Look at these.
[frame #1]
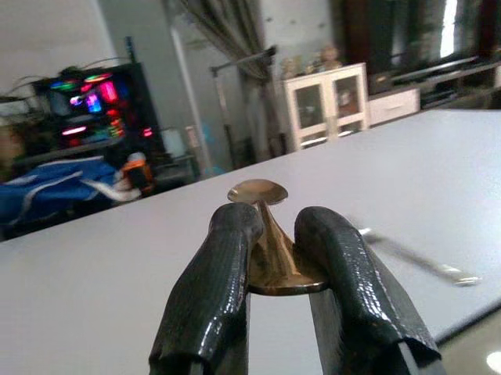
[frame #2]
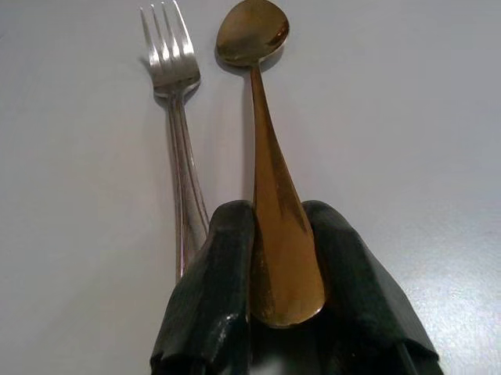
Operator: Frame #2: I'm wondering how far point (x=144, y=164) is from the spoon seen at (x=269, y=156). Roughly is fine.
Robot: 6cm
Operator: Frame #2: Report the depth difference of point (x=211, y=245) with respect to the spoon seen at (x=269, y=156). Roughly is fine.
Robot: -3cm
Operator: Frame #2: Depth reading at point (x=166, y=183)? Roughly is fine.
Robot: 12cm
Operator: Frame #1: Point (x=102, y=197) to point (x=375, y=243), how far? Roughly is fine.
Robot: 74cm
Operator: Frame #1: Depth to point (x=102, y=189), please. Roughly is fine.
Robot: 87cm
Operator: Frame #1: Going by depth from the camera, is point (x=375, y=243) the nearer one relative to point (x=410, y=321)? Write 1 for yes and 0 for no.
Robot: 0
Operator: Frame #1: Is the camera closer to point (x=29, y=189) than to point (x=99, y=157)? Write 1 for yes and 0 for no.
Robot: 1
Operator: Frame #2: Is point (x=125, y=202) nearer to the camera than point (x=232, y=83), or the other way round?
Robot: Point (x=125, y=202)
